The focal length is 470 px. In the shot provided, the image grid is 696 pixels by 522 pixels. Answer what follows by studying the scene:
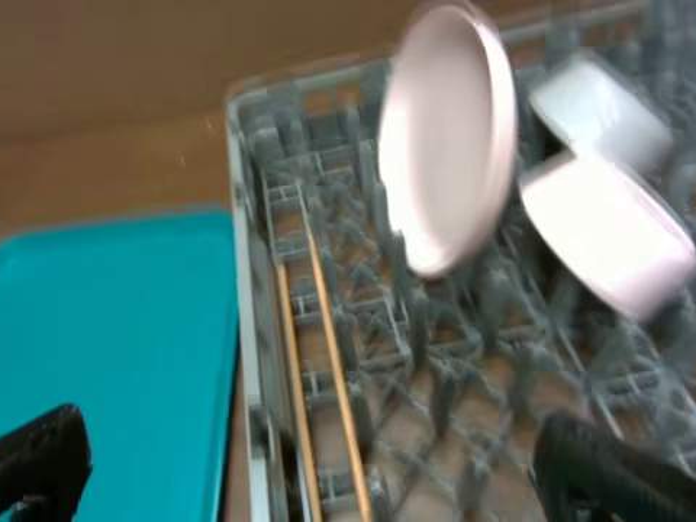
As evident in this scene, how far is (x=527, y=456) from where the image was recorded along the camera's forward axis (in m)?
0.319

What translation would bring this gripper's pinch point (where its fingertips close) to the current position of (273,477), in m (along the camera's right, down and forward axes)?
(-0.032, 0.083, 0.157)

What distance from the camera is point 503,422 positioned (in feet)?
1.087

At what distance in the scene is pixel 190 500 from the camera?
324mm

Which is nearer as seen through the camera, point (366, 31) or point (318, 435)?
point (318, 435)

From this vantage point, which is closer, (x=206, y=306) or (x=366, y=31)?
(x=206, y=306)

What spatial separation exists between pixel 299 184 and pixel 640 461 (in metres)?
0.456

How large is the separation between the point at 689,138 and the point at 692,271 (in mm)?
244

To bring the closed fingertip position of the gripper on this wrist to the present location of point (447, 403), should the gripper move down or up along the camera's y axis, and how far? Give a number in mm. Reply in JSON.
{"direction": "down", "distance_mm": 68}

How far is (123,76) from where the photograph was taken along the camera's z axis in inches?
23.58

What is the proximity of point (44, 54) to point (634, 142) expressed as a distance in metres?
0.655

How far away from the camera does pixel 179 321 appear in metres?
0.423

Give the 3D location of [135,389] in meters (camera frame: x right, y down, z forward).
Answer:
(-0.180, 0.109, 0.384)

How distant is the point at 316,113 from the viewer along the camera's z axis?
49.9 centimetres

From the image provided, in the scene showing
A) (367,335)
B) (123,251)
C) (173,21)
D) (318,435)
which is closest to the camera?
(318,435)

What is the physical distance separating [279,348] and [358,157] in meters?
0.243

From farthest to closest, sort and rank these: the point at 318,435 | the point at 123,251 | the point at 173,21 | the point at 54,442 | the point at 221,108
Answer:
the point at 221,108 → the point at 173,21 → the point at 123,251 → the point at 318,435 → the point at 54,442

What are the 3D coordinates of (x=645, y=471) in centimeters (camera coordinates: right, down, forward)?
(4.2, 3.0, 7.0)

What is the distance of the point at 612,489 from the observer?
0.075 meters

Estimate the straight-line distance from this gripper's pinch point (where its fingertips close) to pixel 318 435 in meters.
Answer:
0.264

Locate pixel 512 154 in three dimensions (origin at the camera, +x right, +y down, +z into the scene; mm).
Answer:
(95, -62, 281)

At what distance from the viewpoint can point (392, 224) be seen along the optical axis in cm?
40.3

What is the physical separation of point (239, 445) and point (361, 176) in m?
0.276

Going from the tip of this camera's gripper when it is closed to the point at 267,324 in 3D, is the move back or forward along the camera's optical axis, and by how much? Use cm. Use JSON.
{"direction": "forward", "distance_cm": 23.7}

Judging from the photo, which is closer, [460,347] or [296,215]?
[460,347]

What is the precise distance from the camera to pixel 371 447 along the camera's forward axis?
0.333 metres

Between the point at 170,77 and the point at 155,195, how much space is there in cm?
17.9
